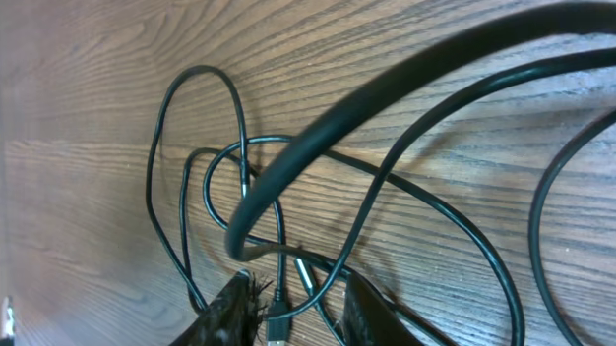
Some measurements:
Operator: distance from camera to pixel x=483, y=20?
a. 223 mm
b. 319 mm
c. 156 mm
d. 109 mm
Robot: c. 156 mm
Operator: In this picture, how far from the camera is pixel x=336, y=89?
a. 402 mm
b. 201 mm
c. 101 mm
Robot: b. 201 mm
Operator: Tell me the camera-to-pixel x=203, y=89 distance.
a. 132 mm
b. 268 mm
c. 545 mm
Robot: b. 268 mm
